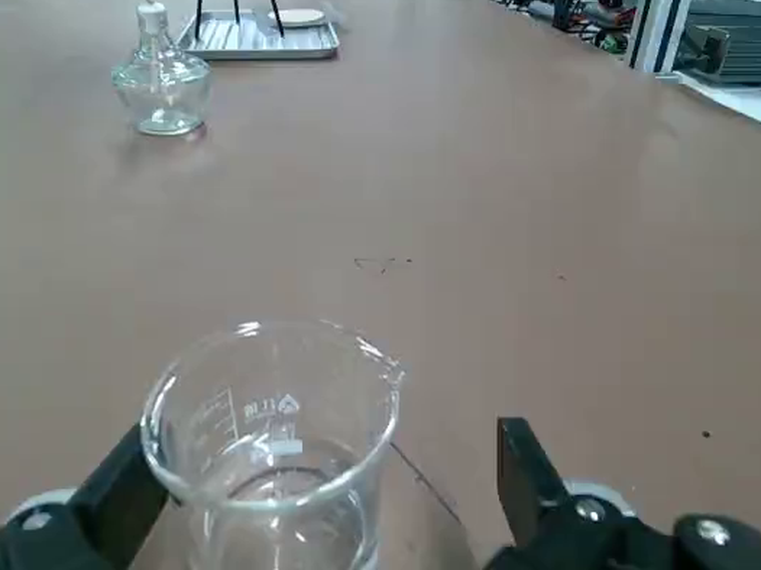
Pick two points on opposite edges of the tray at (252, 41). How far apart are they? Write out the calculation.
Physical span: about 20.6 cm
Edges: (180, 35), (336, 35)
Apparent span = 336 - 180 = 156 px
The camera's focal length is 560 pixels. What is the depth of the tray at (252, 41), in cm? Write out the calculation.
Distance from the camera = focal length * physical span / apparent span = 560 * 20.6 / 156 = 73.9 cm
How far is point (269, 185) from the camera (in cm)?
38.5
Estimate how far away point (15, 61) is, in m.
0.647
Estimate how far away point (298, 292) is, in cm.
28.3
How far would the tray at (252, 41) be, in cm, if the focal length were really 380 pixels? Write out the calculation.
Distance from the camera = focal length * physical span / apparent span = 380 * 20.6 / 156 = 50.2 cm
